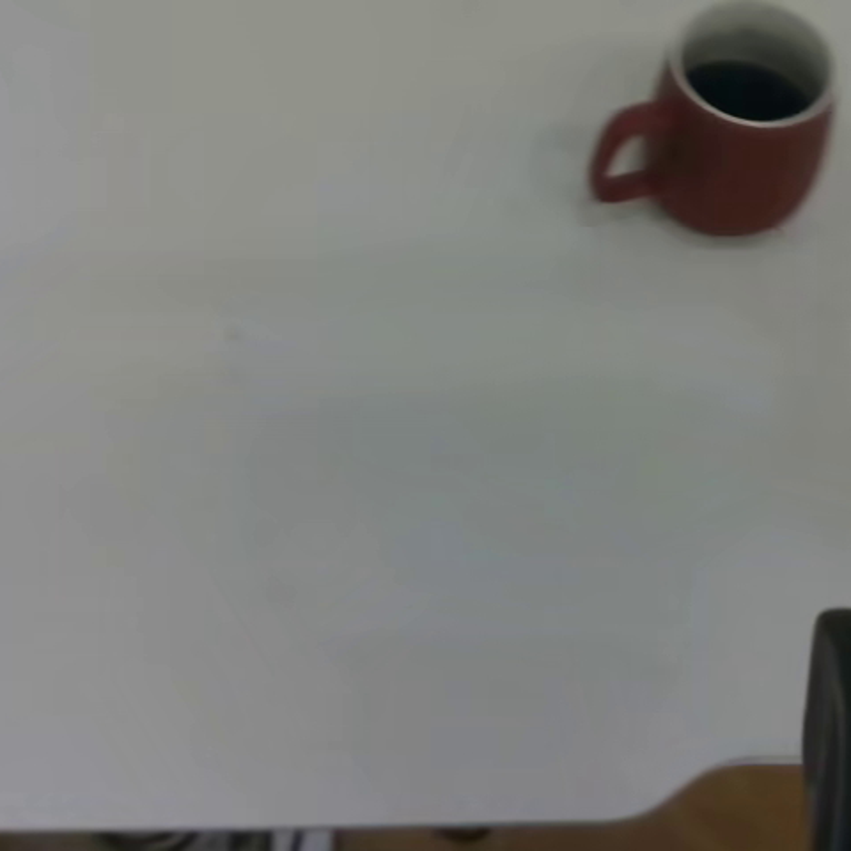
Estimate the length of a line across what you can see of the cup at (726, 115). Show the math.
Real size ≈ 8.7 cm
Edges: (654, 92), (826, 148)
Apparent size = sqrt((826 - 654)^2 + (148 - 92)^2) = 181 px
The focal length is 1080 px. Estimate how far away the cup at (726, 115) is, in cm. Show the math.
Distance from the camera = focal length * real size / apparent size = 1080 * 8.7 / 181 = 51.9 cm
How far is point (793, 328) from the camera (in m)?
0.552
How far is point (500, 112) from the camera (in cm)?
61.0
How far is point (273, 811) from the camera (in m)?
0.457
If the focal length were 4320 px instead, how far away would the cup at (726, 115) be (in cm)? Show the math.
Distance from the camera = focal length * real size / apparent size = 4320 * 8.7 / 181 = 207.6 cm
